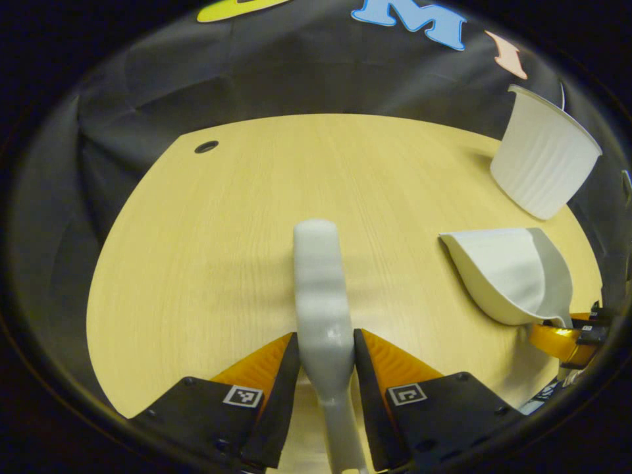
Depth reading at the point at (164, 325) in inches?
Answer:
6.3 inches.
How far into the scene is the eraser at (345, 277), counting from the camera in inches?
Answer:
No eraser in this image.
Locate the wooden desktop and estimate the distance from the camera (inches).
Answer:
(219, 250), 8.4 inches
For this image, is the point at (347, 141) less than 8 inches away from the camera? True or false?
Answer:
False.
